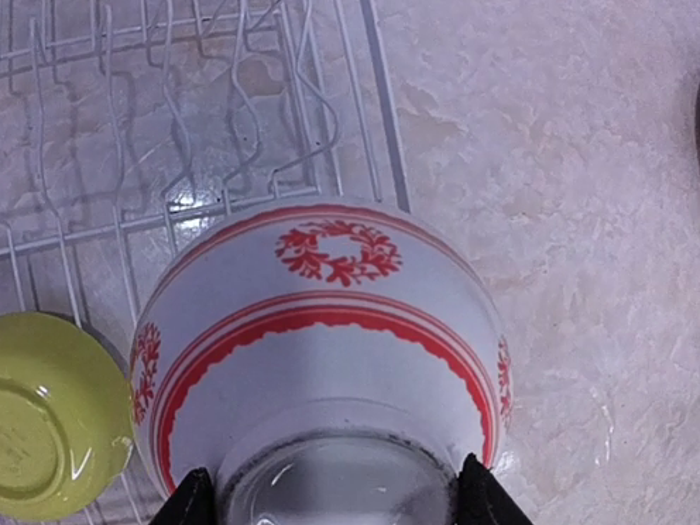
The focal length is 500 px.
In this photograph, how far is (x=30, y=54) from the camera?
0.790 ft

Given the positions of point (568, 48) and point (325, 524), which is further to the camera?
point (568, 48)

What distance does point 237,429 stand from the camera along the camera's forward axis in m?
0.091

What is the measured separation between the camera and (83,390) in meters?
0.201

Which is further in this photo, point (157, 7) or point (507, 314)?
point (507, 314)

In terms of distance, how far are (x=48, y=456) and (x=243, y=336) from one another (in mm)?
160

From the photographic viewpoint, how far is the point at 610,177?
0.368m

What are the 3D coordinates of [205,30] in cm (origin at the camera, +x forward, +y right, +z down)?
(27.3, -8.8, -14.1)

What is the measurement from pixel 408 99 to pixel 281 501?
0.277 m

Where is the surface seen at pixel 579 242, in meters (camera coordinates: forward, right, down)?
(0.357, 0.177, -0.015)

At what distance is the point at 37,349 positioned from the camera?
19.6 cm

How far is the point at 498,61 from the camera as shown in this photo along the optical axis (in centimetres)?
33.4

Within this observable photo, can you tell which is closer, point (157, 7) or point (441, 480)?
point (441, 480)

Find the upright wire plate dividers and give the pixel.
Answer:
(158, 116)

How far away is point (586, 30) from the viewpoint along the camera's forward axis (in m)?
0.363

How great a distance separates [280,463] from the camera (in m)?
0.083

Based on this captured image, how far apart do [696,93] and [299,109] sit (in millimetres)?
419

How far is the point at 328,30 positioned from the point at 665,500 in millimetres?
539
